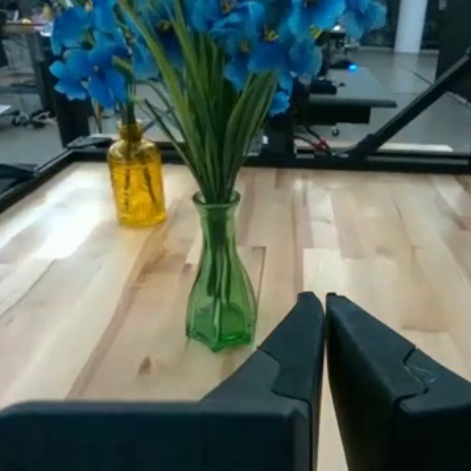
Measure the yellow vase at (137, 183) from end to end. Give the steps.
Real span ≈ 12.5 cm
Edges: (129, 124), (144, 225)
Apparent span = √((144 − 129)² + (225 − 124)²) = 102 px
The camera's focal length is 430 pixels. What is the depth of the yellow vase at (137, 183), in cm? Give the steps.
Depth = focal length × real span ÷ apparent span = 430 × 12.5 ÷ 102 = 52.7 cm
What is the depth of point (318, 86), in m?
1.020
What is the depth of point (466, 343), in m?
0.373
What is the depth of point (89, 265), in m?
0.466
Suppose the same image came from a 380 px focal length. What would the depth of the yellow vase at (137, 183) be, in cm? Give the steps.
Depth = focal length × real span ÷ apparent span = 380 × 12.5 ÷ 102 = 46.6 cm
